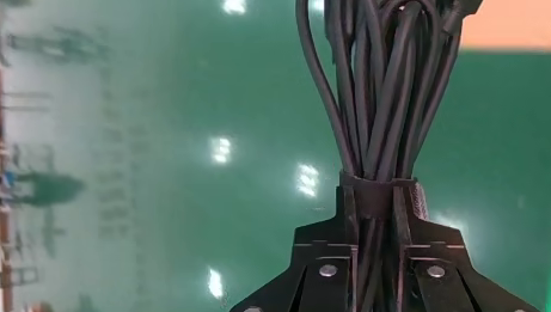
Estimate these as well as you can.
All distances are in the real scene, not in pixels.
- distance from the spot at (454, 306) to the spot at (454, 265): 0.017 m
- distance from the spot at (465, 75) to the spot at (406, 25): 0.330 m
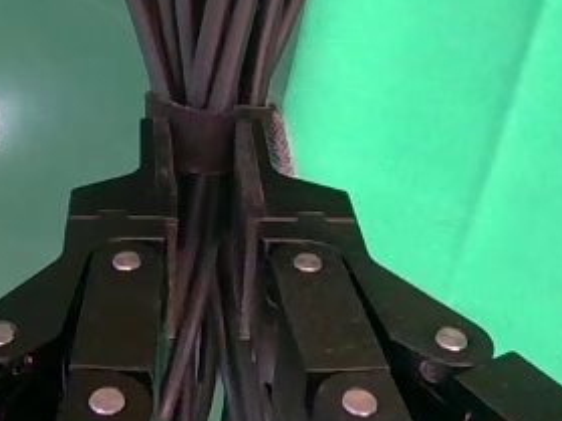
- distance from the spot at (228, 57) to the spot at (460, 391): 0.075 m
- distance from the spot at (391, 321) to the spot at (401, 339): 0.004 m
